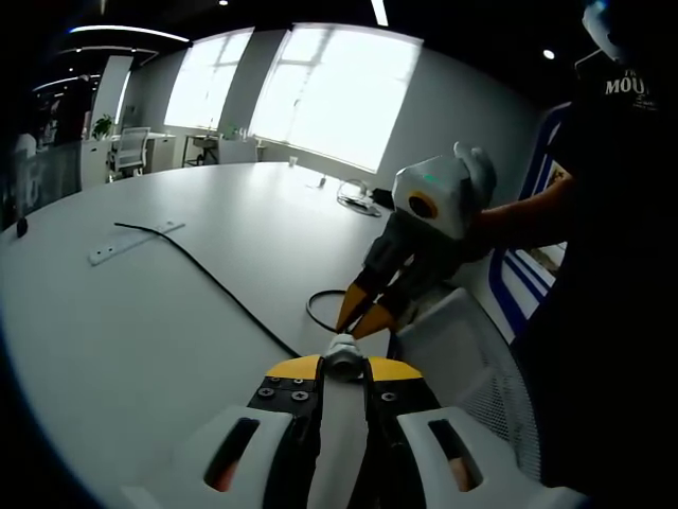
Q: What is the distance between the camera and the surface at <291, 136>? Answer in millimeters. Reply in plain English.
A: Relative to the camera, the surface at <291, 136> sits at a depth of 2524 mm.
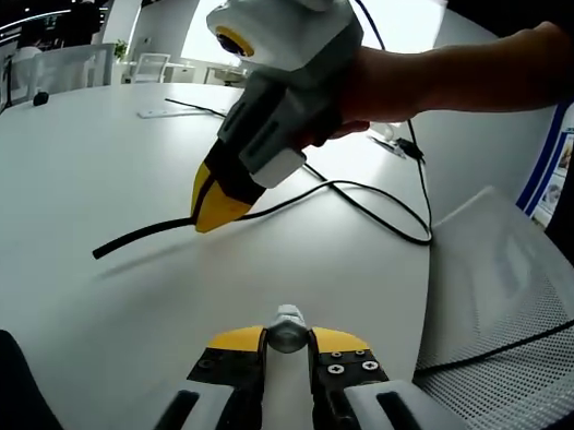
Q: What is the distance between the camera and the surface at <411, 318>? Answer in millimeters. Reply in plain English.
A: Relative to the camera, the surface at <411, 318> sits at a depth of 186 mm.
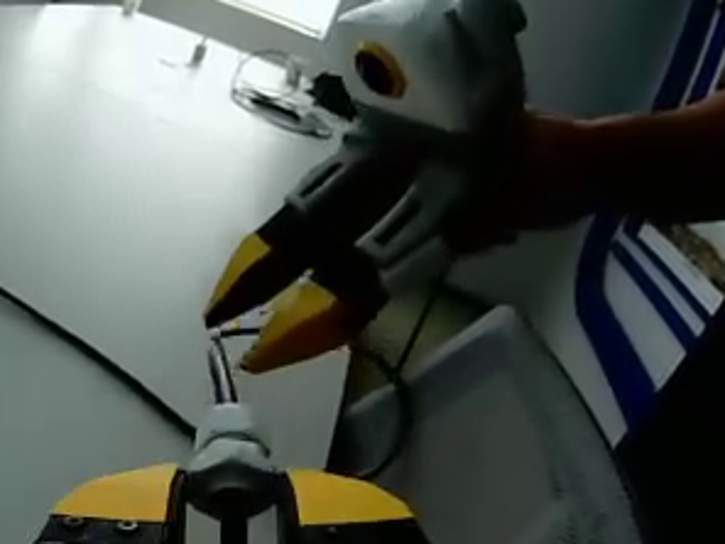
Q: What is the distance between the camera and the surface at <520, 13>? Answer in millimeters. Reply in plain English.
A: Relative to the camera, the surface at <520, 13> sits at a depth of 196 mm.
